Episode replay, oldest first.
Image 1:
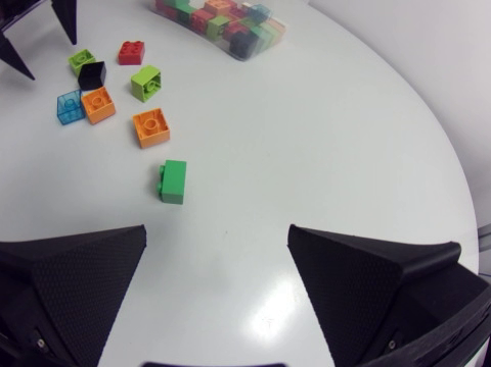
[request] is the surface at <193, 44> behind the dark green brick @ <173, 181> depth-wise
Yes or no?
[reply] Yes.
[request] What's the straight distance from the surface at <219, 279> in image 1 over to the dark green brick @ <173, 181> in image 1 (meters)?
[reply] 0.101
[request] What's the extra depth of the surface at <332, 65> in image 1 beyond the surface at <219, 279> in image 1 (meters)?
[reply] 0.175
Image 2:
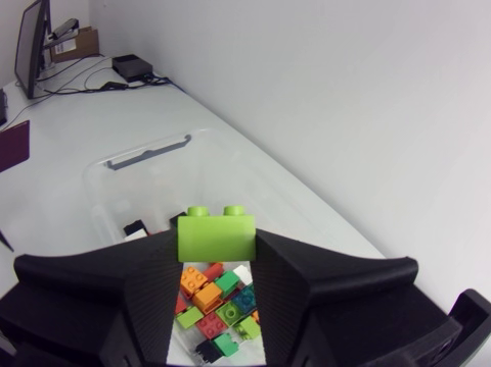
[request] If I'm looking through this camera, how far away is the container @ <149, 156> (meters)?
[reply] 0.280
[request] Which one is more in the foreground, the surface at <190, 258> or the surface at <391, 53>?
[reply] surface at <190, 258>
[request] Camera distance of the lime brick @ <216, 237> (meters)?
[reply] 0.093
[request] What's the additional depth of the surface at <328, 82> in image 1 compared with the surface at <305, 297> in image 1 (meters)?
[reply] 0.132
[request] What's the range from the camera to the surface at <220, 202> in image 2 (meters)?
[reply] 0.343
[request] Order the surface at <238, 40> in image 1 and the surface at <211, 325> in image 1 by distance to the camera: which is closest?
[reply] surface at <211, 325> in image 1
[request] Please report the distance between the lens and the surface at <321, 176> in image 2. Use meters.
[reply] 0.522
